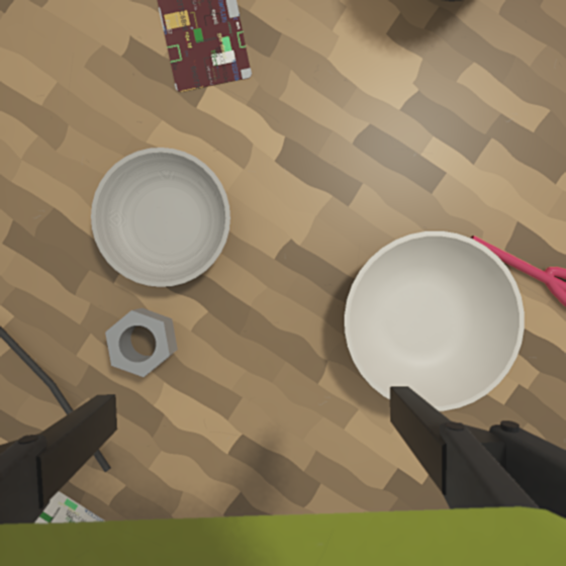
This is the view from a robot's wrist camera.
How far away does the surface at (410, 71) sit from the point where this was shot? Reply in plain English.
I'd say 27 cm.
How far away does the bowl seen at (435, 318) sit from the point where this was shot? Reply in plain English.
I'd say 27 cm.
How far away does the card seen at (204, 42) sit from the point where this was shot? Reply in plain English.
I'd say 27 cm.
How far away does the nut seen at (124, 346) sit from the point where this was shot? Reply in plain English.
I'd say 26 cm.
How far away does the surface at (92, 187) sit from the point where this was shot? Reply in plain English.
I'd say 27 cm.
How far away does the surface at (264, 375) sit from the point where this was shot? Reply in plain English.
I'd say 27 cm.
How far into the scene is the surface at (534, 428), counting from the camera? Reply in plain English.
It's about 27 cm away.
